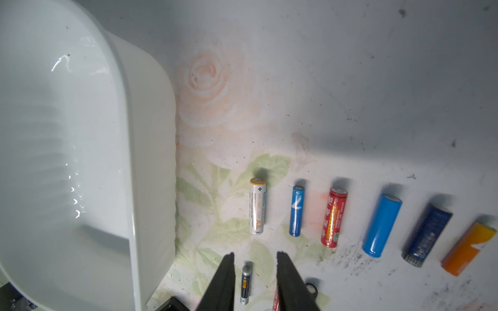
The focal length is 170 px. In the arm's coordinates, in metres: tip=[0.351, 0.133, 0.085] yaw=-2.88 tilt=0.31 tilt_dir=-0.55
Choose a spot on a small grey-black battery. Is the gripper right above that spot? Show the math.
Small grey-black battery: at (245, 285)
Spot straight below the gripper: (251, 259)
Gap right in the image: about -0.021 m
Gap up in the image: about -0.095 m
Image right, in the arm's axes = (cos(yaw), sin(yaw)) = (cos(-2.88), sin(-2.88)) = (-0.966, -0.259)
Image up, in the arm's axes = (-sin(yaw), cos(yaw)) = (0.259, -0.966)
Move = gap right * image right + gap up * image up = -0.021 * (-0.966, -0.259) + (-0.095) * (0.259, -0.966) = (-0.004, 0.097) m
New position = tip + move = (0.351, 0.133) + (-0.004, 0.097) = (0.347, 0.230) m
Length of the move = sqrt((-0.004)^2 + 0.097^2) = 0.097 m
Lined up (within 0.02 m)? 0.097 >= 0.02, so no
